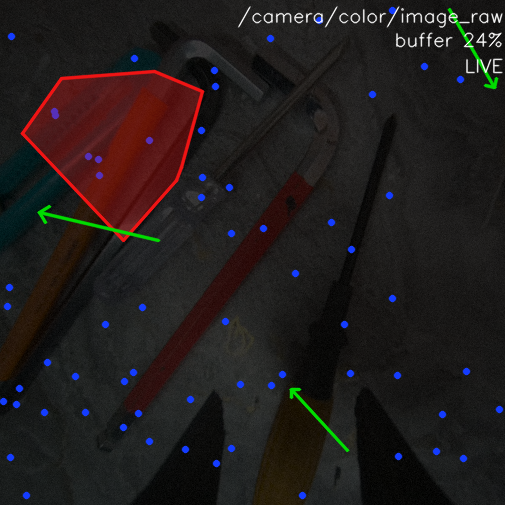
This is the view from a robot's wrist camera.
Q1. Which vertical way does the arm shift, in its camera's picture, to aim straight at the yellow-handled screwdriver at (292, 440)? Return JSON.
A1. {"answer": "down"}

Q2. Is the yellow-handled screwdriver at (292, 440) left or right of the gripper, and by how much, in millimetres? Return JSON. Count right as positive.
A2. {"right_mm": 5}

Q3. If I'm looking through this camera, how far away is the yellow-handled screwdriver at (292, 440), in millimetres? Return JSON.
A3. {"answer_mm": 109}

